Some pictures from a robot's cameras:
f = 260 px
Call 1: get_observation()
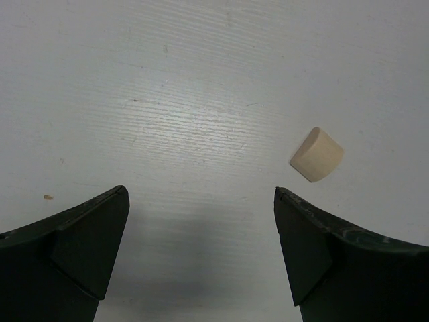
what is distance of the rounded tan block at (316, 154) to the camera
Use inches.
8.8 inches
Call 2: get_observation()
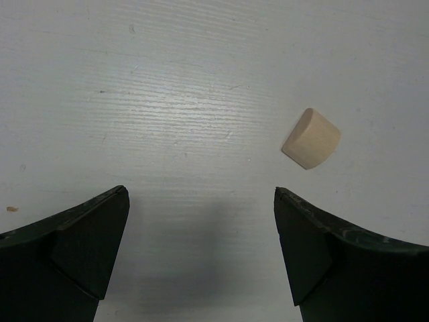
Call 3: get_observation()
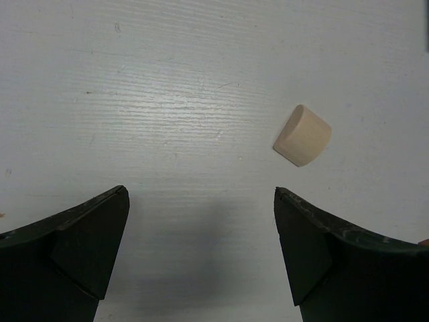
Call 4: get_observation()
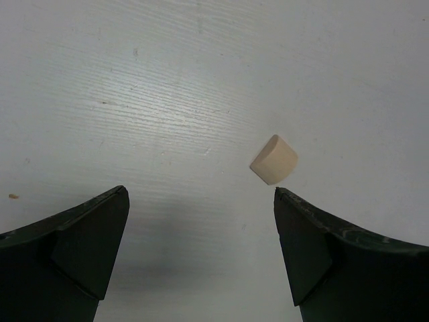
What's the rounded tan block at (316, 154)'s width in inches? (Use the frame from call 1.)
1.4 inches
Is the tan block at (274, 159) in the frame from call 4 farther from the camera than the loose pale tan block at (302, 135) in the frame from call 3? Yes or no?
Yes
